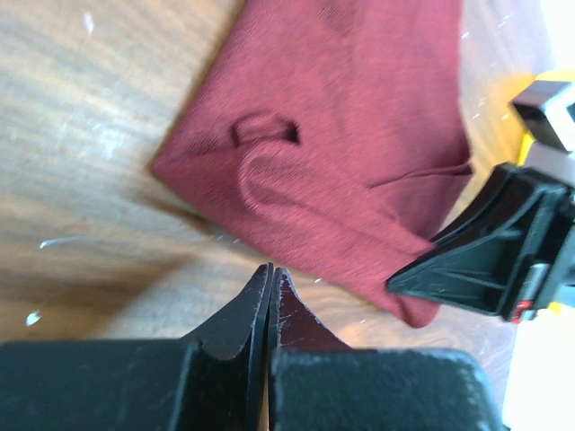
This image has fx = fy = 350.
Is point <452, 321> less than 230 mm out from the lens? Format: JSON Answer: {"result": false}
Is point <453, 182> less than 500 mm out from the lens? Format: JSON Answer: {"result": true}
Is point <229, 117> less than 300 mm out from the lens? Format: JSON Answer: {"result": true}
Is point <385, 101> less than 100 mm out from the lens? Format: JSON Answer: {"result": false}
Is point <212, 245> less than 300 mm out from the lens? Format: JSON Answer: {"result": true}
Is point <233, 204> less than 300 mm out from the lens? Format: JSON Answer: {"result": true}
